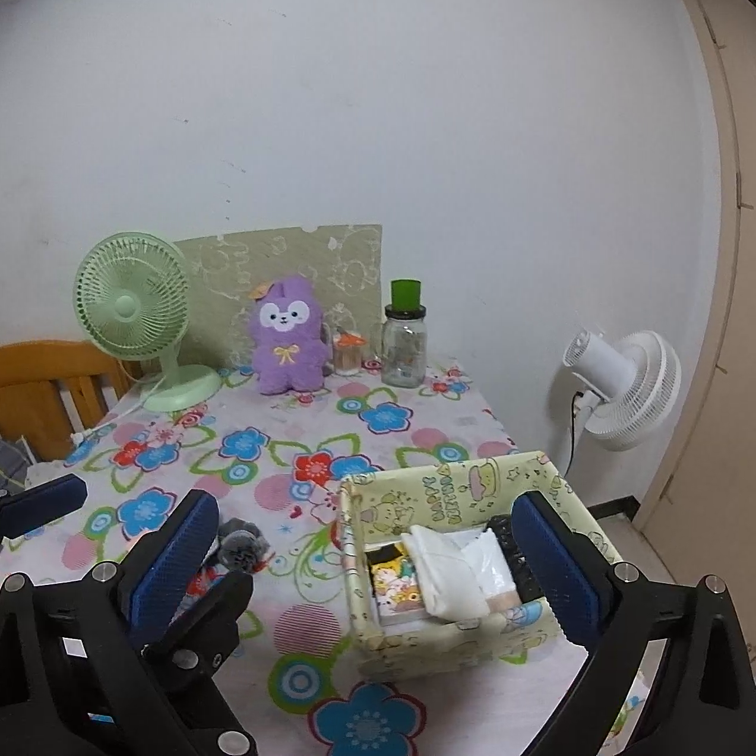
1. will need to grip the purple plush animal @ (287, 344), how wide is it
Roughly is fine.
About 126 mm
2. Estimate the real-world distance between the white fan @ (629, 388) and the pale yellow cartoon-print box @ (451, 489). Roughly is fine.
About 577 mm
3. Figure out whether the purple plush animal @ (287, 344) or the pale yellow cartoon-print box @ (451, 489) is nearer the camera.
The pale yellow cartoon-print box
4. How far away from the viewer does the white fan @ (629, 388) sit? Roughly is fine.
About 623 mm
